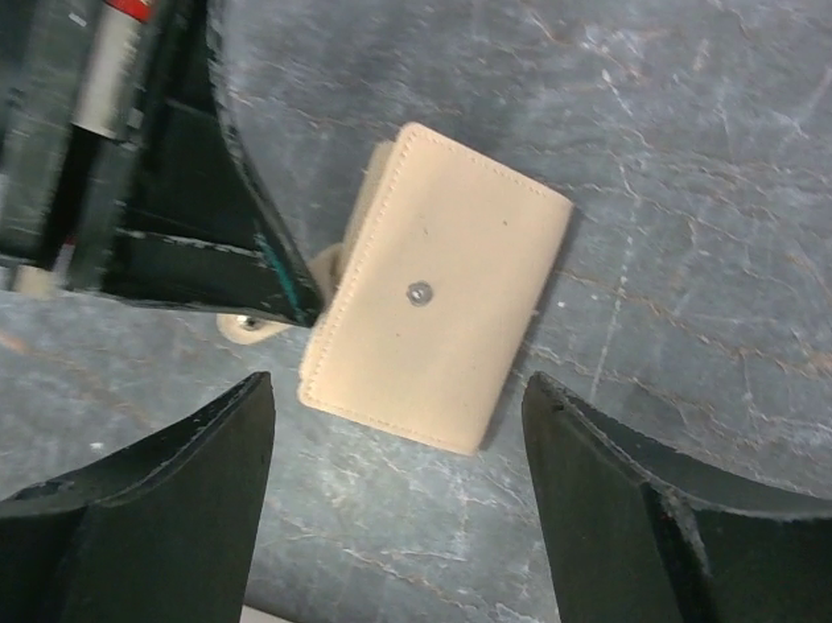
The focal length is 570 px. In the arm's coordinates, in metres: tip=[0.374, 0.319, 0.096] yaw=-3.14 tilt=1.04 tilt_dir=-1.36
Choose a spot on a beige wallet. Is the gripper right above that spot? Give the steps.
Beige wallet: pixel (440, 264)
Spot straight below the gripper: (457, 382)
Gap right in the picture ≈ -0.002 m
Gap up in the picture ≈ 0.041 m
Picture right, in the arm's axes = (cos(yaw), sin(yaw)) = (cos(-3.14), sin(-3.14)) = (-1.000, -0.002)
Picture up, in the arm's axes = (-sin(yaw), cos(yaw)) = (0.002, -1.000)
Move = gap right · picture right + gap up · picture up = -0.002 · (-1.000, -0.002) + 0.041 · (0.002, -1.000) = (0.002, -0.041) m
Goal = tip + move = (0.374, 0.319) + (0.002, -0.041) = (0.376, 0.278) m
Distance to move = √(0.002² + (-0.041)²) = 0.041 m
Lined up (within 0.02 m)? 0.041 ≥ 0.02, so no
